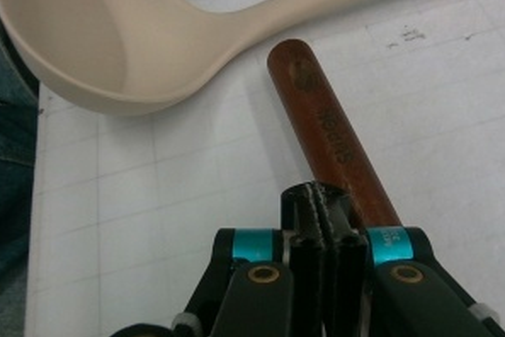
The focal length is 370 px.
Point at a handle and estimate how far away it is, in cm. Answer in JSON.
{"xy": [330, 125], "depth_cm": 12.0}
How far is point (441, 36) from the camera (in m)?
0.147
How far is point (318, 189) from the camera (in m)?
0.092
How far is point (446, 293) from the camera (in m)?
0.064
